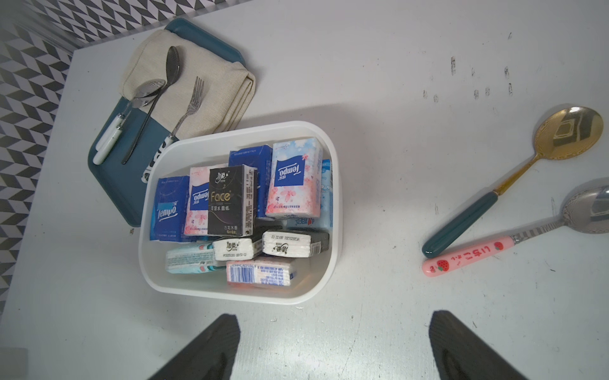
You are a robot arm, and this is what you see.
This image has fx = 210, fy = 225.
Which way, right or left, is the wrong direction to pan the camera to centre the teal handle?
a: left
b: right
a
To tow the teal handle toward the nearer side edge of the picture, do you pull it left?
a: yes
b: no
b
